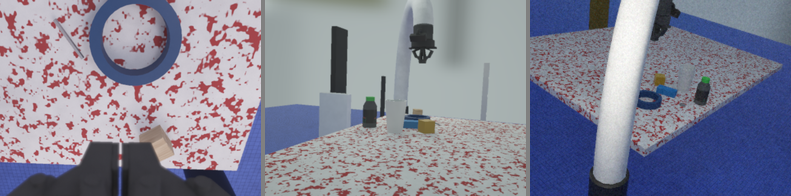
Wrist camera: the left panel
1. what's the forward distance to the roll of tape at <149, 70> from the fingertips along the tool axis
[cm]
20.6
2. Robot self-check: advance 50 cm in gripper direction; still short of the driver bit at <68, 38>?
Nope.
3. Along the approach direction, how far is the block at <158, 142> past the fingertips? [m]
0.190
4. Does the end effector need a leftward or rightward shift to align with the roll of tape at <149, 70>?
right
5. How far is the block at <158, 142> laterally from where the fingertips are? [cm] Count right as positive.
5.0
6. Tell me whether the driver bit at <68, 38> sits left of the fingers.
Yep.
